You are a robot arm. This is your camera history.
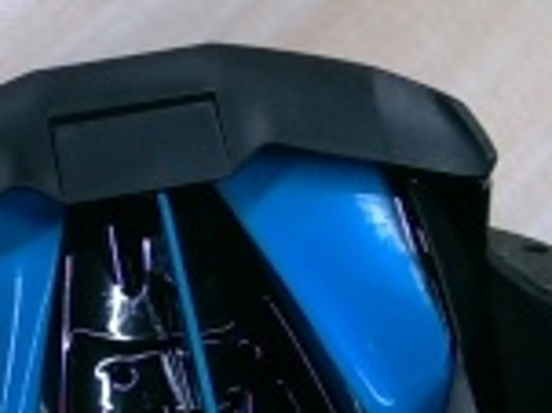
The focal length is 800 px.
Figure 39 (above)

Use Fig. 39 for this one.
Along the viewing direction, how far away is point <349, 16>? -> ~128 mm
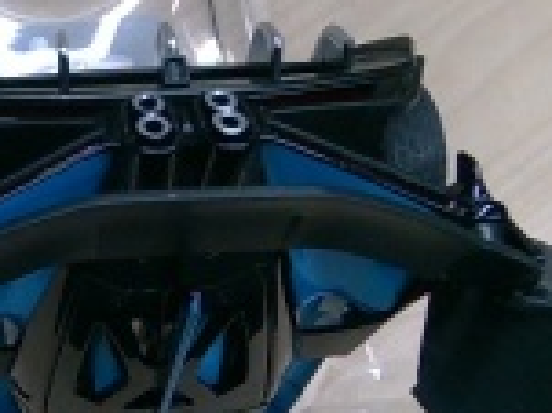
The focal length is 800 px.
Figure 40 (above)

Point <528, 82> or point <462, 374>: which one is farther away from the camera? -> point <528, 82>
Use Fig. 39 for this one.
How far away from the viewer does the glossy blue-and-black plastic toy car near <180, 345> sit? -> ~74 mm
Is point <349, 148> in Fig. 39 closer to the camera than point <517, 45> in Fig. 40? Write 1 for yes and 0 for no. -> 1
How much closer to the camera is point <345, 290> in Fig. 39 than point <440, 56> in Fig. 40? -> 197 mm
